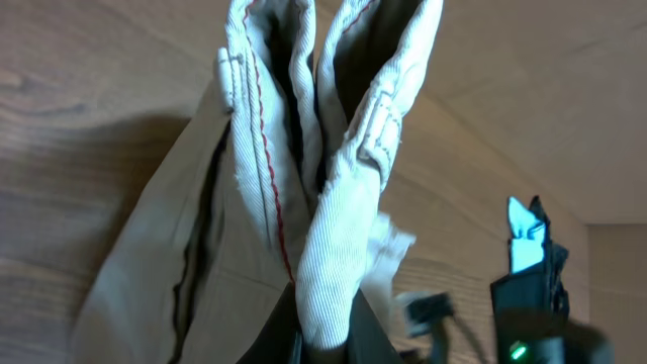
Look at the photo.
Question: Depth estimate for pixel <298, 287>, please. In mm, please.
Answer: Roughly 72mm.

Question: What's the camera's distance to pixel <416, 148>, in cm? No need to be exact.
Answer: Roughly 50cm.

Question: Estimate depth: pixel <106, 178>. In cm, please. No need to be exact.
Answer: Roughly 26cm.

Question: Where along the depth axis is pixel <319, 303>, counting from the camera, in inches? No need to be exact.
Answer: Roughly 3in.

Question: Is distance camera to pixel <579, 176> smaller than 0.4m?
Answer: No.

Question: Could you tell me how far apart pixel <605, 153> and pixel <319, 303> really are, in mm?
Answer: Roughly 706mm.

